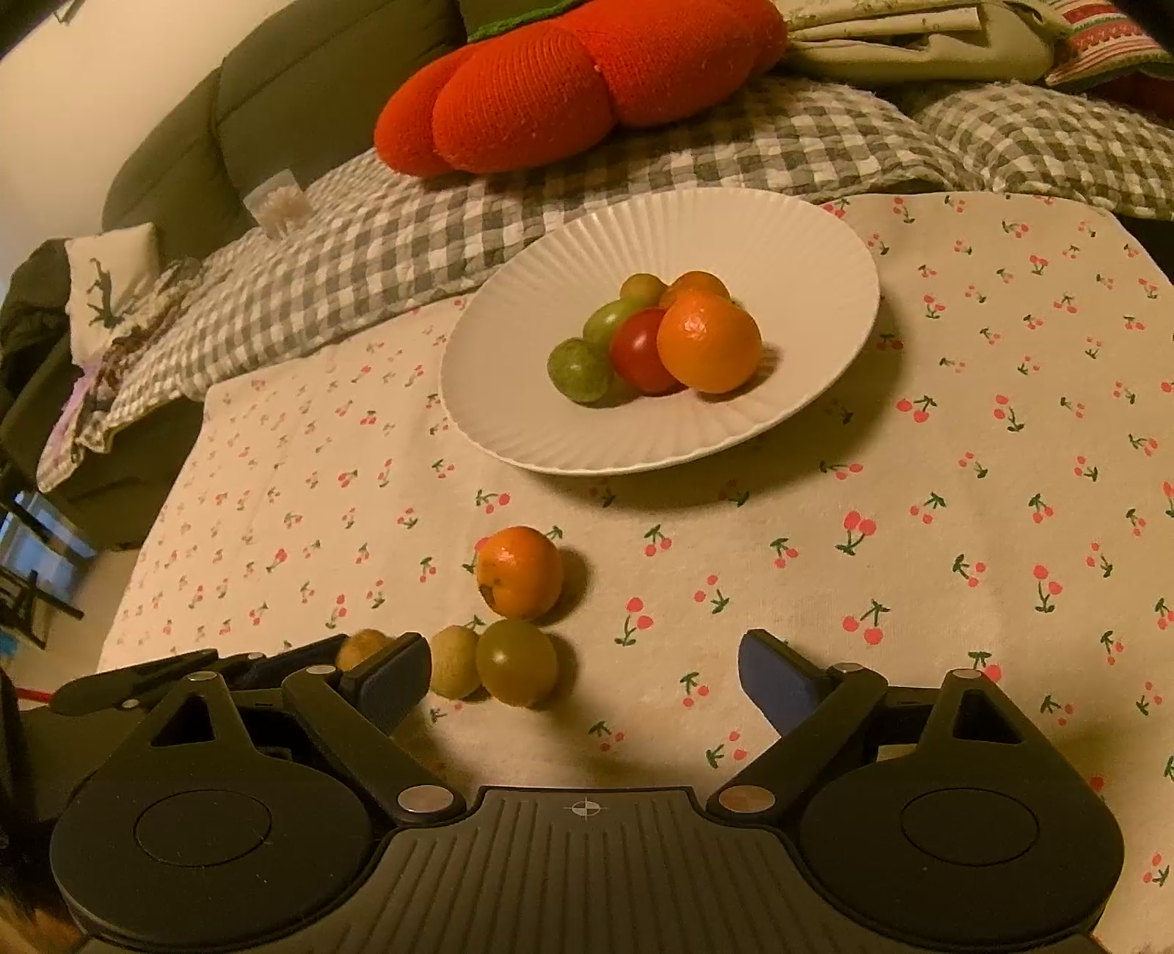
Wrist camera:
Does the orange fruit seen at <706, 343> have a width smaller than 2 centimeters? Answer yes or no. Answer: no
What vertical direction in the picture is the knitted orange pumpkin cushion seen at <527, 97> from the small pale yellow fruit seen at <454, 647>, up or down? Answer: up
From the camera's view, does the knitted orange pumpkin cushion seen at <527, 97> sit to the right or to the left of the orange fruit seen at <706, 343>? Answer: left
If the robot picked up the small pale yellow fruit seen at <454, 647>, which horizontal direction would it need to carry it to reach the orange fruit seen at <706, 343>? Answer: right
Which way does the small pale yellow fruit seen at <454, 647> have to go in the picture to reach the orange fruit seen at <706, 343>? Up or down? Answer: up
